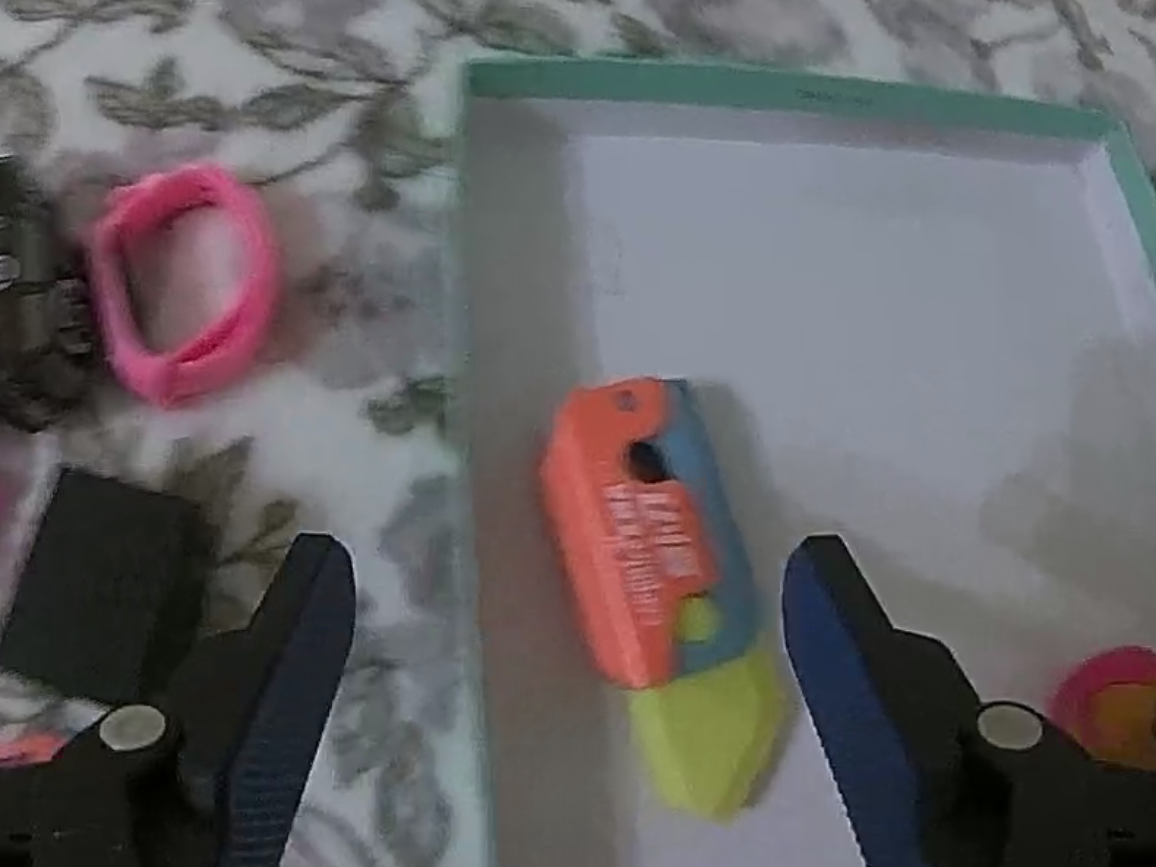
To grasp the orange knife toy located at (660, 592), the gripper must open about 4.1cm.
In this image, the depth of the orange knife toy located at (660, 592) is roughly 18.8cm.
